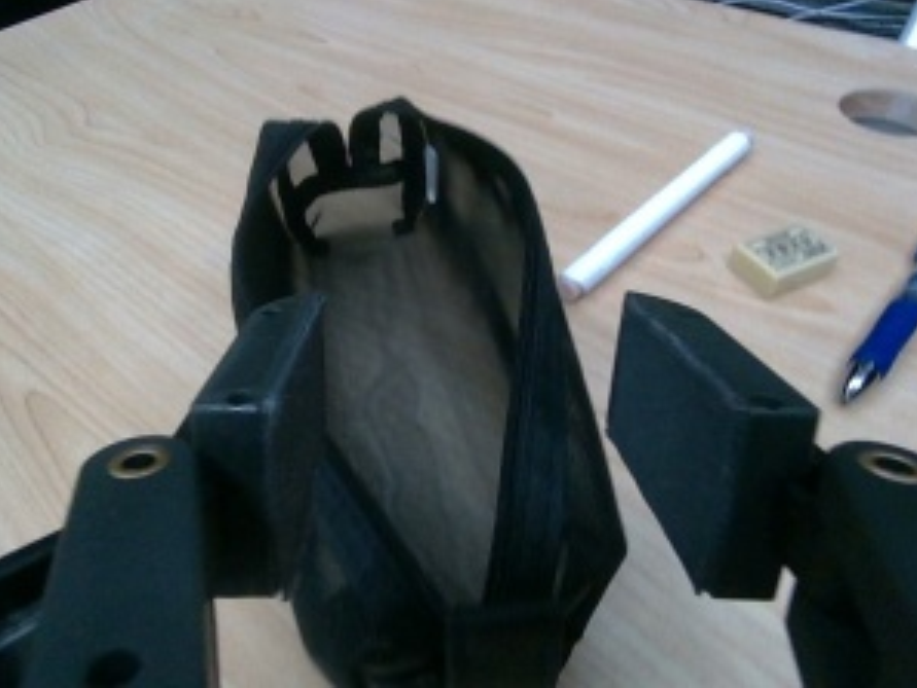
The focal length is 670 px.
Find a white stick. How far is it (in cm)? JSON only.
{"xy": [615, 248], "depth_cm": 27.1}
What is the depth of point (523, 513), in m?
0.117
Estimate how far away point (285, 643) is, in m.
0.179
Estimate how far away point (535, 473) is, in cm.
12.3
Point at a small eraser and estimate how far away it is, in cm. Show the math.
Location: (779, 260)
Opposite edges: (739, 275), (830, 244)
Size in pixels = sqrt((830 - 739)^2 + (275 - 244)^2) = 96 px
Real size: about 3.6 cm
Distance = focal length * real size / size in pixels = 670 * 3.6 / 96 = 25.1 cm
